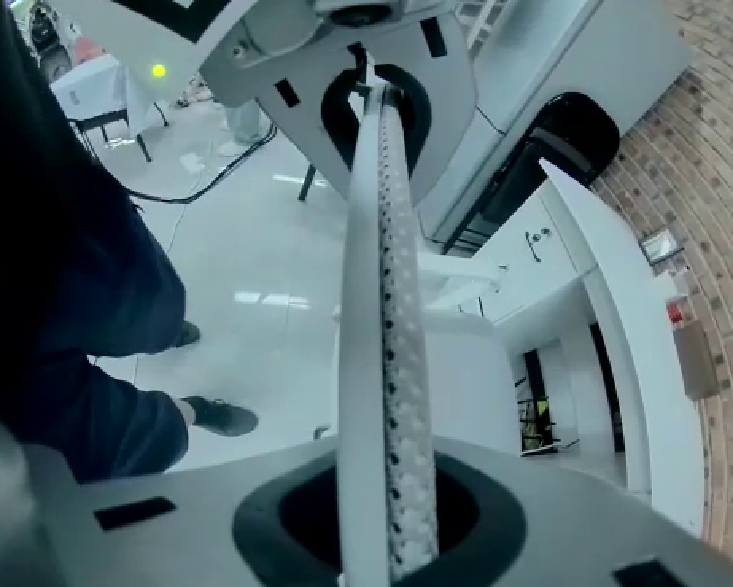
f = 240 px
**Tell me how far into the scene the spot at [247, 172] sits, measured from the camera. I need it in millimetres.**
~1199 millimetres

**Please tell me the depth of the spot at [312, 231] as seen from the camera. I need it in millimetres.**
~1114 millimetres

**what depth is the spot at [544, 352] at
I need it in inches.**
~37.5 inches

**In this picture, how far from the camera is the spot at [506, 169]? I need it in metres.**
~0.794 metres

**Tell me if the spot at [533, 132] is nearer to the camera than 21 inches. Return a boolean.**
False

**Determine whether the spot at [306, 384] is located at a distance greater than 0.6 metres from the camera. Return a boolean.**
True

